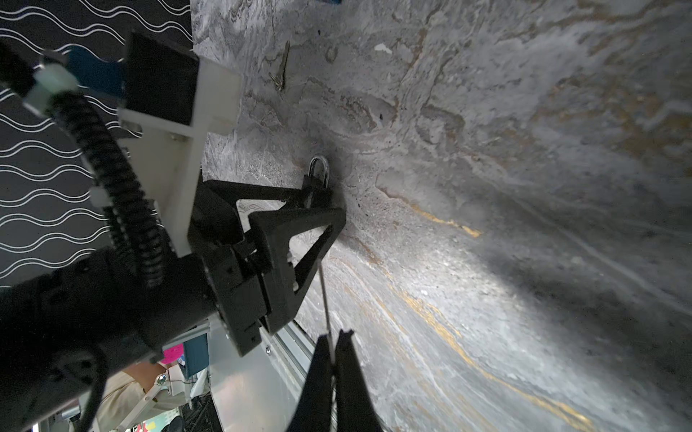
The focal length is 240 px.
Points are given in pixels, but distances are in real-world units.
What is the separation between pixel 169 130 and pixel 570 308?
173mm

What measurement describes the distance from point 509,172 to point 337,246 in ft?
0.425

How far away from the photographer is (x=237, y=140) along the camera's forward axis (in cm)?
35.6

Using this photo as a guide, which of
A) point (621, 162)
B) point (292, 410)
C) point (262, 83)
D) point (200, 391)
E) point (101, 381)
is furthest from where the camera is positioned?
point (200, 391)

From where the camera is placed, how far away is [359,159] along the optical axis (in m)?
0.171

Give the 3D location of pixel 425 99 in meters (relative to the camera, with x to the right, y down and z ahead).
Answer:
(0.049, -0.056, 0.129)

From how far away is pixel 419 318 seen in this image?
147mm

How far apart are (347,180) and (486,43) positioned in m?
0.107

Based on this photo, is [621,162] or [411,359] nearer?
[621,162]

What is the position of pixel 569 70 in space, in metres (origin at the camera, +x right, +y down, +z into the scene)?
(0.084, -0.047, 0.086)

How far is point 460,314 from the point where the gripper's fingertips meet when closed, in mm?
75

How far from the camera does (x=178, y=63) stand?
97 mm

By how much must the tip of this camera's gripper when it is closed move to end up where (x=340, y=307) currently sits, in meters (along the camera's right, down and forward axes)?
(0.006, 0.028, 0.113)

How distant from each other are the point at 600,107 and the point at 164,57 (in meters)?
0.158

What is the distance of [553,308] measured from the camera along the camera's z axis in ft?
0.319

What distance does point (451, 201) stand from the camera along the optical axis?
0.124 metres

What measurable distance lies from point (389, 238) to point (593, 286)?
0.302 feet

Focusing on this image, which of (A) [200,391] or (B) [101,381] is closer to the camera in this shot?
(B) [101,381]

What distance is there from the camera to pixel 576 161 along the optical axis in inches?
3.45

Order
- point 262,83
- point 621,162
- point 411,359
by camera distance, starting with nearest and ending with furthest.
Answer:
point 621,162
point 411,359
point 262,83

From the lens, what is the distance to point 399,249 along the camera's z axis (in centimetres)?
15.3

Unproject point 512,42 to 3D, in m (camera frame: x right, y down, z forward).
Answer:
(0.073, -0.064, 0.098)

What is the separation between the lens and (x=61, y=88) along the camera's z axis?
73 mm

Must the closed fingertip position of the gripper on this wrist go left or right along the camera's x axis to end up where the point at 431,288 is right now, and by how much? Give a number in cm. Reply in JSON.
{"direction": "right", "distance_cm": 5.7}

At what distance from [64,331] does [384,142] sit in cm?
17.7

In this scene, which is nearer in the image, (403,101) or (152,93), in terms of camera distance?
(152,93)

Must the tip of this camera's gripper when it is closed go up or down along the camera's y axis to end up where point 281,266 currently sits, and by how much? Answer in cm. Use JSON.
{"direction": "up", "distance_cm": 2.1}
